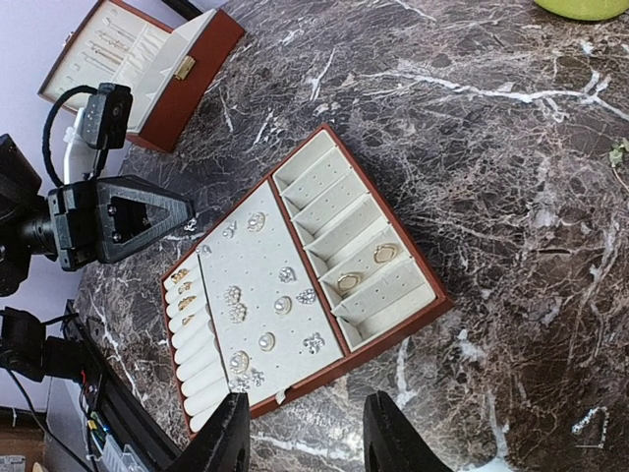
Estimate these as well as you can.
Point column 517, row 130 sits 6.7 inches from the camera.
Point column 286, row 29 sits 15.0 inches from the camera.
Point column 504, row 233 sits 6.3 inches from the camera.
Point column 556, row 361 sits 4.9 inches from the camera.
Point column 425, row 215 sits 7.6 inches from the camera.
